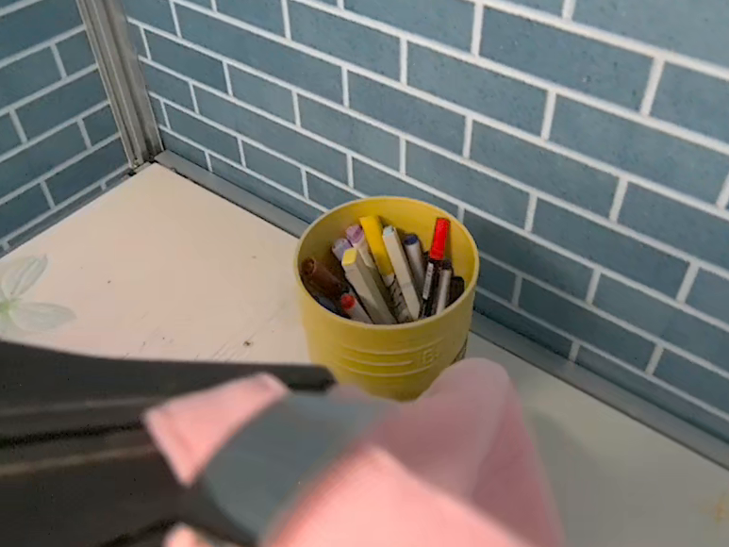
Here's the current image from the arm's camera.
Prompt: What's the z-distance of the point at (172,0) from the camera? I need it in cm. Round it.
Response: About 64 centimetres

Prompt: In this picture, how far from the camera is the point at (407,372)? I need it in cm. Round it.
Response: About 40 centimetres

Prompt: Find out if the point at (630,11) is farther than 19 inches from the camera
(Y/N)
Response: N

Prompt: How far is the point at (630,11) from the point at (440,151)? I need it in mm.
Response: About 186 millimetres

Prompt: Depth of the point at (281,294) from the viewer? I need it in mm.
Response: About 607 millimetres

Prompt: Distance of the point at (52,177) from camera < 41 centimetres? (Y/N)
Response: N

